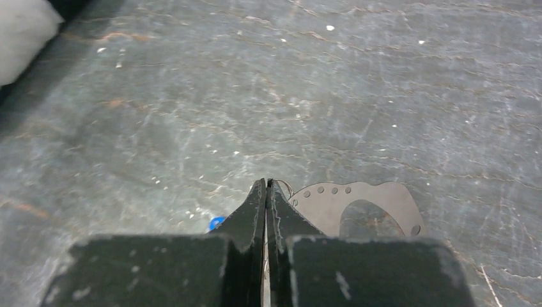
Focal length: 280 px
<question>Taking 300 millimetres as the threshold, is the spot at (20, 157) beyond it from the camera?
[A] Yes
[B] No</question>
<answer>A</answer>
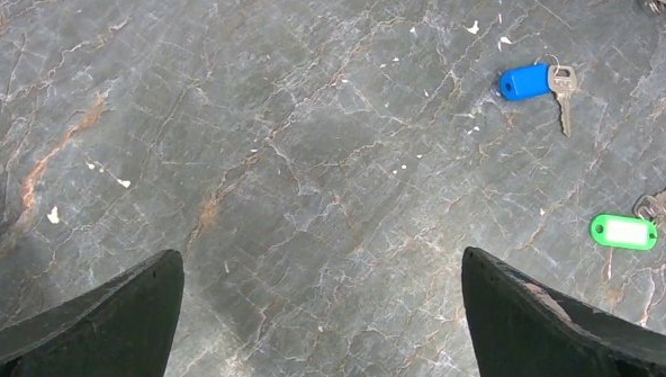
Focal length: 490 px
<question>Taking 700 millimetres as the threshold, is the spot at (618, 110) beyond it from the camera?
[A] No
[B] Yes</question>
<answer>A</answer>
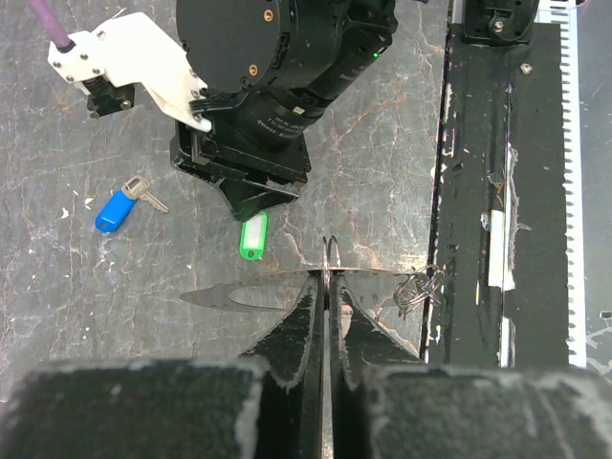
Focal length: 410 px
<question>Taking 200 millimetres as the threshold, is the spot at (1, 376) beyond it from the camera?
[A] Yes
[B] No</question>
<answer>A</answer>
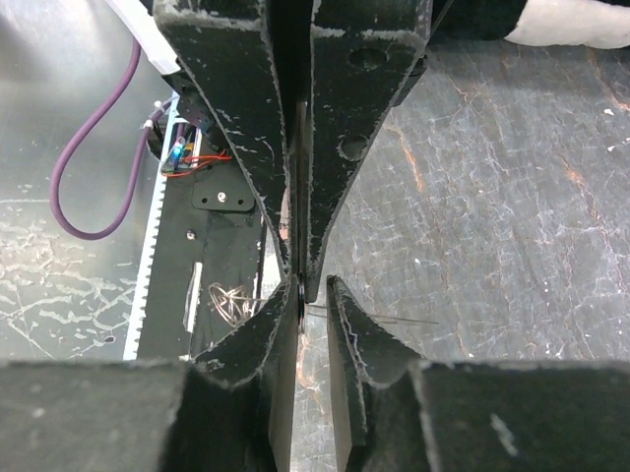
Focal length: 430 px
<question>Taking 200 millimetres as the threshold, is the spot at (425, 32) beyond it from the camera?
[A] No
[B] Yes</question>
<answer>A</answer>
